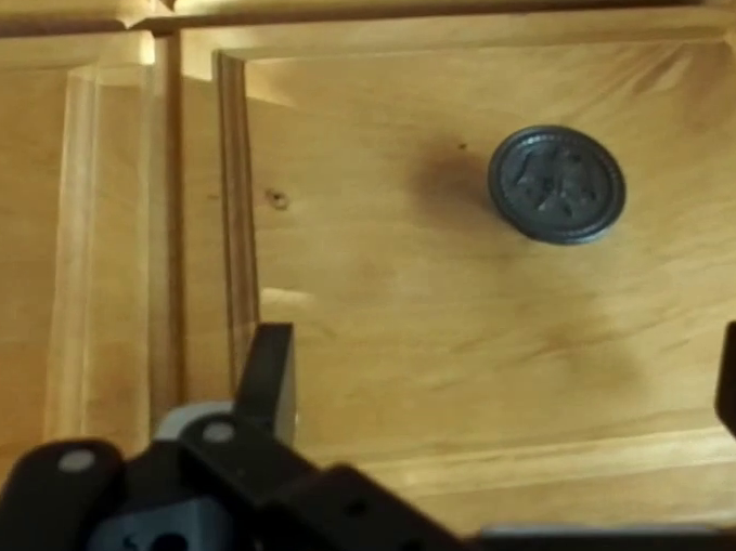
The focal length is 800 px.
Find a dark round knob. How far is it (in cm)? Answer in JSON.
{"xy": [558, 191], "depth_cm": 17.7}
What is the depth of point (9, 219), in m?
0.188
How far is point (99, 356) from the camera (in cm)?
17.8
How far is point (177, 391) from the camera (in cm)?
18.0
